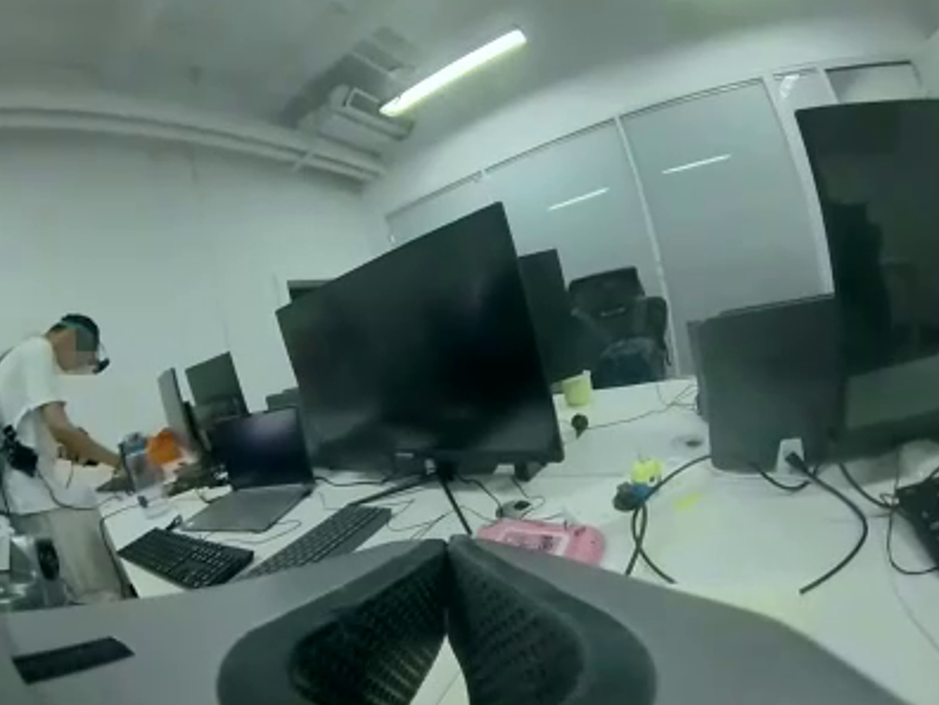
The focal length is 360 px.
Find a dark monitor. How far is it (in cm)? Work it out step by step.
Position in the image: (416, 354)
Endpoints: (389, 253), (439, 460)
Span in the image = √((439 - 389)² + (460 - 253)²) = 213 px
True span ≈ 37.6 cm
Distance from the camera = focal length × true span / span in the image = 360 × 37.6 / 213 = 63.5 cm
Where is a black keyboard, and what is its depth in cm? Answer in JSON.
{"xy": [183, 561], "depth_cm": 57.8}
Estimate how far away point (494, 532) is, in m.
0.487
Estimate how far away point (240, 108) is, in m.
2.760
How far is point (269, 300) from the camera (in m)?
2.955
